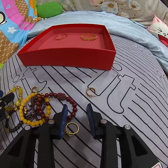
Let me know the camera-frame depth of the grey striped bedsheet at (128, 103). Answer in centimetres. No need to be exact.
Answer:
About 13 centimetres.
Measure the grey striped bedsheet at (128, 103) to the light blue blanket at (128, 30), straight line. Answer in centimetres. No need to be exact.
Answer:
About 45 centimetres.
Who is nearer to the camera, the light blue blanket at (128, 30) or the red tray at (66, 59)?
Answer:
The red tray.
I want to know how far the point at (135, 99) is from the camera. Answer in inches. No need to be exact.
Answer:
About 5 inches.
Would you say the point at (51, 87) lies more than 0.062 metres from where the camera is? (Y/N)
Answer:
Y.
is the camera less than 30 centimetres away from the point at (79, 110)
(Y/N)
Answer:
Y.
